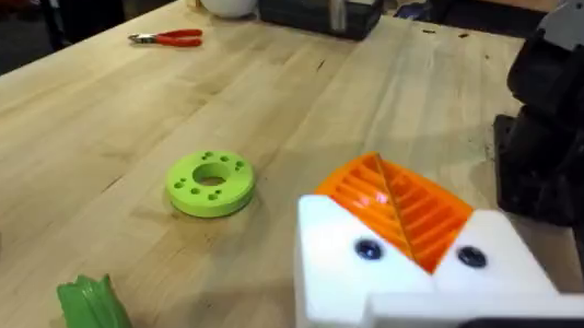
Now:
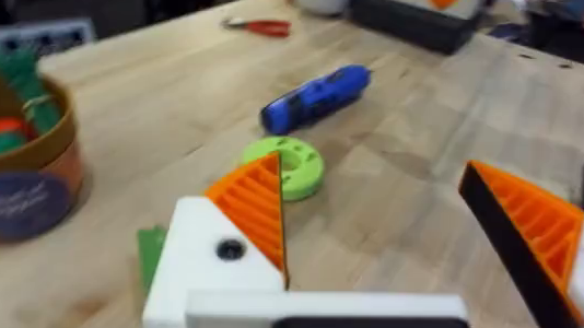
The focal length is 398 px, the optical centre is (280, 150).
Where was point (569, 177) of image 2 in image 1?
[482, 136]
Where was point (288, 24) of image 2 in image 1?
[199, 32]
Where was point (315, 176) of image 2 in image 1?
[246, 185]
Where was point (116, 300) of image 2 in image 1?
out of view
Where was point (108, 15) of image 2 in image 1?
[4, 51]
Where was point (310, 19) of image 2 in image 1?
[221, 23]
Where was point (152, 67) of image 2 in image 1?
[55, 99]
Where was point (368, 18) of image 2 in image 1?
[277, 15]
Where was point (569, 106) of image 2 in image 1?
[473, 72]
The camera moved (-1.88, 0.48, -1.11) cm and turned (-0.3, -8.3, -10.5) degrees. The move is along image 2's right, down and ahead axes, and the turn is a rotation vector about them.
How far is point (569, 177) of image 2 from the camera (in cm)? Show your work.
Same point in image 1: (482, 136)
Lens distortion: small
Without the rotation = (482, 136) rotated by (0.3, 8.3, 10.5) degrees = (560, 179)
Parallax in x = 560 - 569 = -9 px, too small to triangulate
Depth ≈ 49.6 cm
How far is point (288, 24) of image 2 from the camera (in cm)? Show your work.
Same point in image 1: (199, 32)
Lens distortion: small
Without the rotation = (199, 32) rotated by (0.3, 8.3, 10.5) degrees = (280, 24)
Parallax in x = 280 - 288 = -8 px, too small to triangulate
Depth ≈ 78.0 cm
